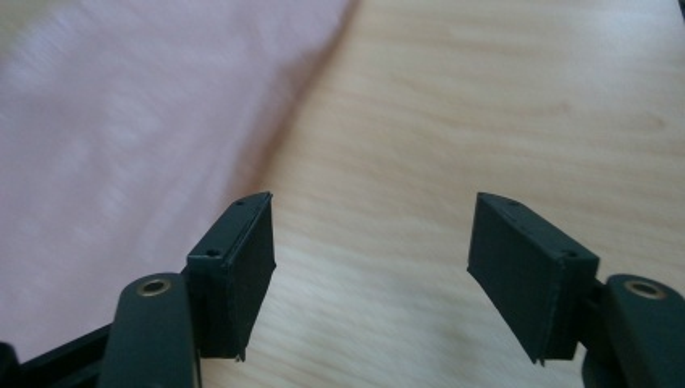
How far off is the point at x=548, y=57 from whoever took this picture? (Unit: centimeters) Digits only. 22.1
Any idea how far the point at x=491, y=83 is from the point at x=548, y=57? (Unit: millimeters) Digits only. 45
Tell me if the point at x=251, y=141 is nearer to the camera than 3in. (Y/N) N
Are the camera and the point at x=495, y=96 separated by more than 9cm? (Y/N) Y
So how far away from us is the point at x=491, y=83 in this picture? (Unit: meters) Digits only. 0.212
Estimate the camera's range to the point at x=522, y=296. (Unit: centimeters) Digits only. 7.7
